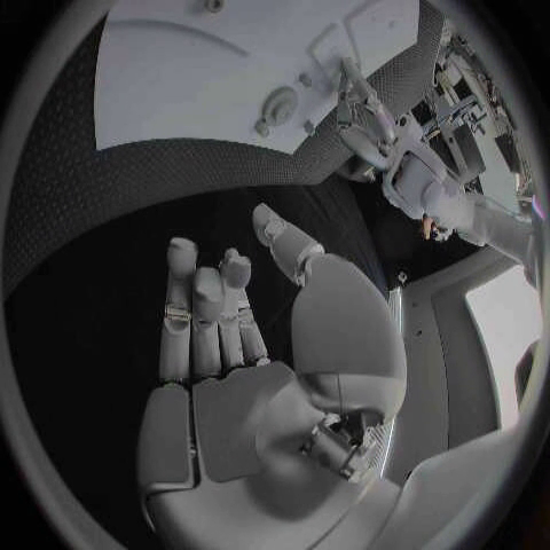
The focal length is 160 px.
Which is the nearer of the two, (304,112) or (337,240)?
(304,112)

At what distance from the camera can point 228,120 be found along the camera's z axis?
0.176m

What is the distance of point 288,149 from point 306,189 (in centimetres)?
146.7

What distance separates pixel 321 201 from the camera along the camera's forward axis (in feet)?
6.072

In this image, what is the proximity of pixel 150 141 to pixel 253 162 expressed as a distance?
0.744ft

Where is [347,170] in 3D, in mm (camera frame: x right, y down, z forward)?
(777, -843, 1308)

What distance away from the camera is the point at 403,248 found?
2.742 metres

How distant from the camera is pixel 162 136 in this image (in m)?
0.132

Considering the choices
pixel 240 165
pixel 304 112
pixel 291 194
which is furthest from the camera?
pixel 291 194

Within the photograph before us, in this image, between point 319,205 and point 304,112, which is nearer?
point 304,112

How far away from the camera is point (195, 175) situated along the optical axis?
0.778 feet

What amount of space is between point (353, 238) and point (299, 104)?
2505 mm

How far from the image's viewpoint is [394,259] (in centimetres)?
291.9

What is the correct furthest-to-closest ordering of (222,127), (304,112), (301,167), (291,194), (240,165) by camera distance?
(291,194)
(301,167)
(240,165)
(304,112)
(222,127)

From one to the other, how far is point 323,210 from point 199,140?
6.244 feet

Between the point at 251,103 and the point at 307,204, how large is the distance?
158.6cm

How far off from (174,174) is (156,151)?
5.7 cm

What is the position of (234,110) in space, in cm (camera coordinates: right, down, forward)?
(-5.1, -18.3, 16.5)

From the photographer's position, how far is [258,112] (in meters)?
0.189

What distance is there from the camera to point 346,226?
2220mm

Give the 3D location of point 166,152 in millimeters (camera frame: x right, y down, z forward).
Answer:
(-143, -134, 158)

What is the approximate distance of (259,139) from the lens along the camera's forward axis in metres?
0.249

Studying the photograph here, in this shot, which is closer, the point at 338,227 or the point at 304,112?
the point at 304,112
